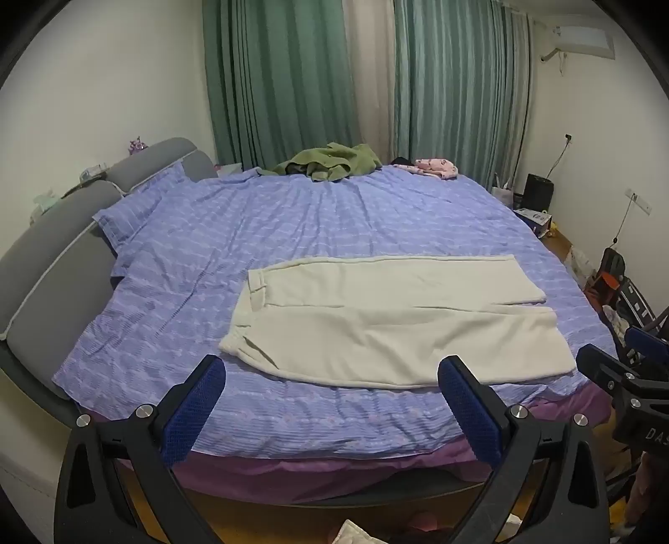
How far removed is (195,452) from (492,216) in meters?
1.451

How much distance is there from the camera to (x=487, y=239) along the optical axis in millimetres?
894

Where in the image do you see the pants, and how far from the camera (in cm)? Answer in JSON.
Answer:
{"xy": [389, 322], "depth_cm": 59.7}

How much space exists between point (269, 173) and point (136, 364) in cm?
150.1

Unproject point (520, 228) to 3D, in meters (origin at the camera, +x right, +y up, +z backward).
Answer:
(0.946, 0.281, -1.011)

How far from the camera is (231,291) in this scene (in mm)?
721

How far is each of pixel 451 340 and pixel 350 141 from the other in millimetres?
2220

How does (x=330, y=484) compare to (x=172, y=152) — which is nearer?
(x=330, y=484)

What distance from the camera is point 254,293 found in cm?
68.6

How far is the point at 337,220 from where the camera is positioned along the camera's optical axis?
3.191 ft

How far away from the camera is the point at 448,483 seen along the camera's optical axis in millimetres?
430

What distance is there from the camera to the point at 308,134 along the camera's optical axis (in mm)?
2154

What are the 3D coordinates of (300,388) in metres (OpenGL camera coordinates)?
(-0.065, -0.214, -0.496)

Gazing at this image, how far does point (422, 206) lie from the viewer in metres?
1.079

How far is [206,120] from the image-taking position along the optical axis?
1.974 meters

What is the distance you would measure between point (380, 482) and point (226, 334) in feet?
1.625

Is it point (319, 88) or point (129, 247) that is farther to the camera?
point (319, 88)

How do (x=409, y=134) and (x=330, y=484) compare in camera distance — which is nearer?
(x=330, y=484)
